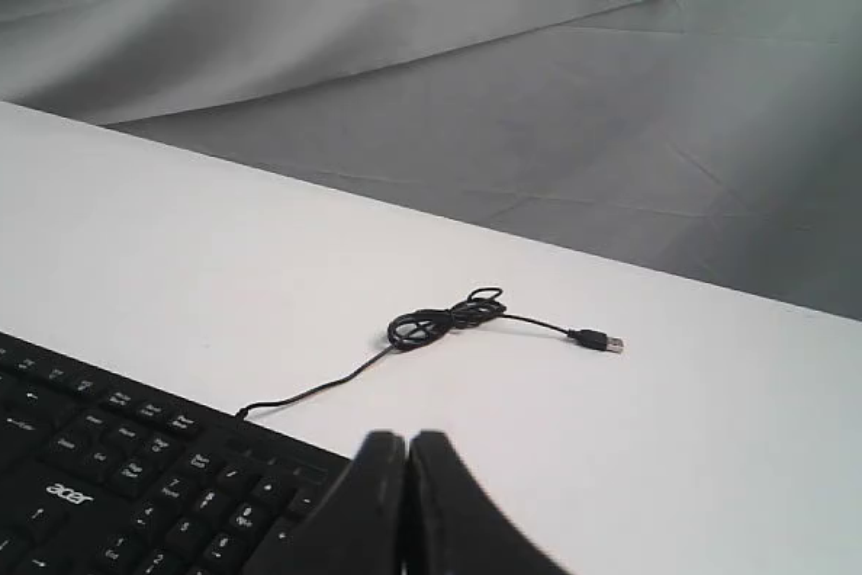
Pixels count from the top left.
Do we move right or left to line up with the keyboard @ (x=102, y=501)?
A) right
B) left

B) left

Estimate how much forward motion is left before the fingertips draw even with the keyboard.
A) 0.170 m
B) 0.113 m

A) 0.170 m

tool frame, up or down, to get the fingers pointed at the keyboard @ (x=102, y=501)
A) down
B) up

A) down

